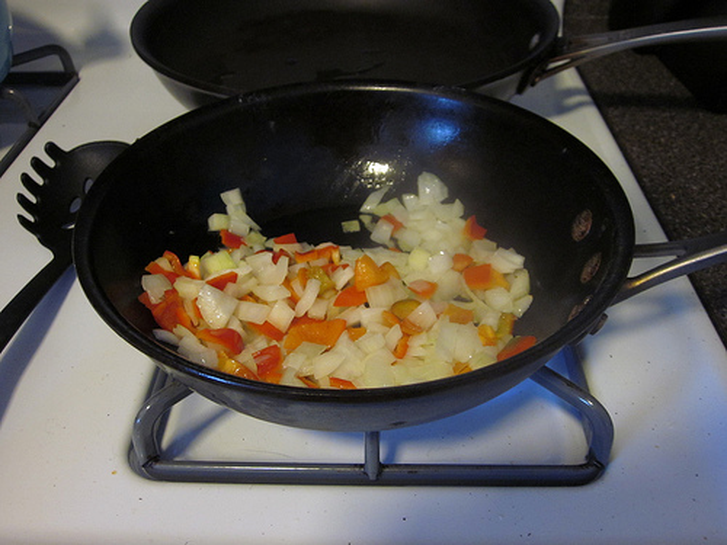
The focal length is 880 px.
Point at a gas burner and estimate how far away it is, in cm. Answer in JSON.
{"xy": [374, 465], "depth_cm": 38.5}
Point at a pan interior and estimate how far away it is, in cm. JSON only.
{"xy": [343, 167], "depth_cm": 50.1}
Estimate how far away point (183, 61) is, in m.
0.58
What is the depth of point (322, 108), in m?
0.48
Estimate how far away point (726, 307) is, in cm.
46.0
